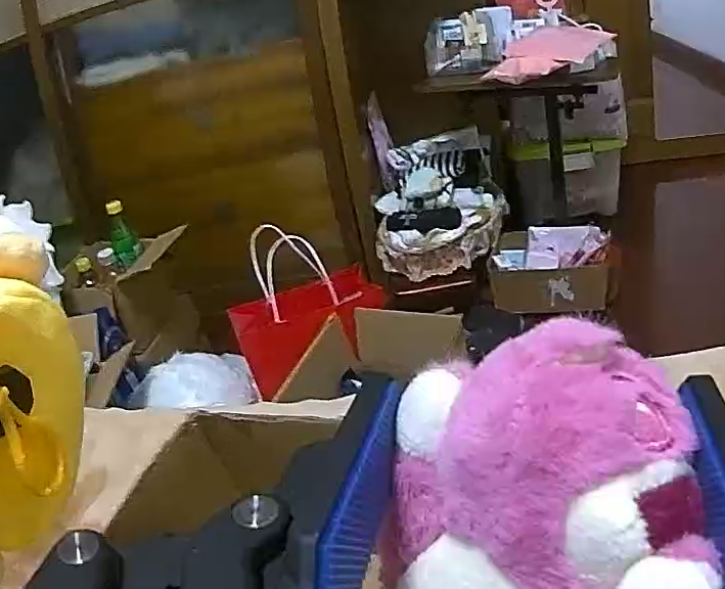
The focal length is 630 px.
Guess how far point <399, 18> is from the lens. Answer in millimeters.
1332 mm
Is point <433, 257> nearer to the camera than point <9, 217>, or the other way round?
point <9, 217>
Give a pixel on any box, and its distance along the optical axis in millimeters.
<195, 460>, 321 mm
